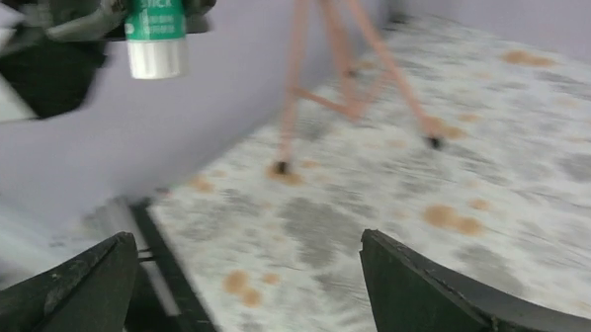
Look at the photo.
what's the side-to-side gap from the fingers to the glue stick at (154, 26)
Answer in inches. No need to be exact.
Estimate: 1 in left.
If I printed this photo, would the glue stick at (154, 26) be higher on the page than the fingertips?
Yes.
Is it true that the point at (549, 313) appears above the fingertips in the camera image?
No.
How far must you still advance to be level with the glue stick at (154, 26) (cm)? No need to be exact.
Something like 3 cm.
